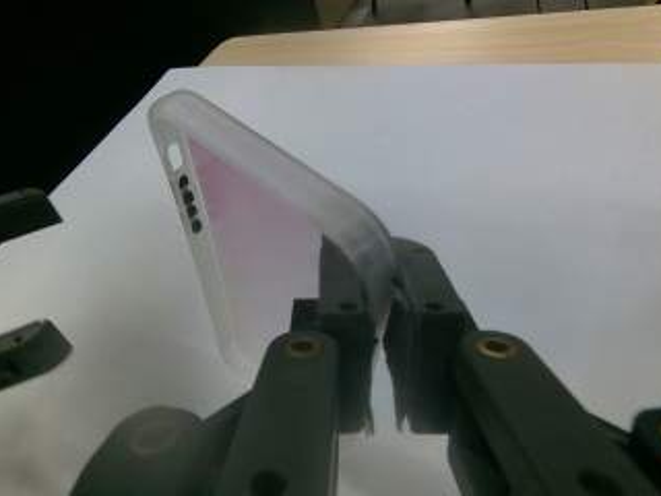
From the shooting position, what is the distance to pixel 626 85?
11.17 inches

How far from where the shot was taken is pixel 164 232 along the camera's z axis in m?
0.373

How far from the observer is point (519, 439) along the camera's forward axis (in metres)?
0.050

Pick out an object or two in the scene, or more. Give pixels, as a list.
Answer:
- pink-purple tint (257, 238)

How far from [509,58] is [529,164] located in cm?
15.1

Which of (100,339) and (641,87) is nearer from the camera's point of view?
(641,87)

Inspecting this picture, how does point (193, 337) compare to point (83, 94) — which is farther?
point (83, 94)

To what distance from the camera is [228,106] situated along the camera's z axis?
45.8cm

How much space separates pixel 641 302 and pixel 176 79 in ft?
1.736

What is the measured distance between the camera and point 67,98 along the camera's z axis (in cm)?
84.9

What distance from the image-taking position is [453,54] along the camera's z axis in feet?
1.342

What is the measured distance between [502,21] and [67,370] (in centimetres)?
46.5

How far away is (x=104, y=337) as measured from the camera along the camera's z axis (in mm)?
324

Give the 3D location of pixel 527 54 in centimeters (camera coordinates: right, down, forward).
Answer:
(16.5, -16.1, 37.2)

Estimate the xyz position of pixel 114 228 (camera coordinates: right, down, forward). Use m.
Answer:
(-0.194, -0.018, 0.404)

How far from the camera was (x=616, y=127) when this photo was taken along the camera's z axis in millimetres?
268

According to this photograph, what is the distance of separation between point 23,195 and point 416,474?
249 millimetres

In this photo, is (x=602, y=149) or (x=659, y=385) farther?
(x=602, y=149)
